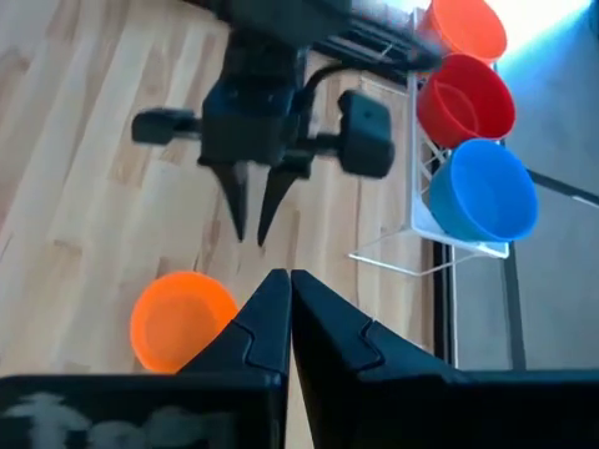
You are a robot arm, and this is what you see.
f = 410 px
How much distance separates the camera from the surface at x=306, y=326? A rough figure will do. around 3 inches
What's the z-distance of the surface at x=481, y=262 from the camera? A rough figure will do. around 75 inches
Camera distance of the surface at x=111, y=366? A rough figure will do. around 17 inches
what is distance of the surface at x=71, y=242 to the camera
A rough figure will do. around 18 inches
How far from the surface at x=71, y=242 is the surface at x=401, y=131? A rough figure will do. around 22 inches
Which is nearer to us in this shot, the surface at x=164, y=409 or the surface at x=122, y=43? the surface at x=164, y=409
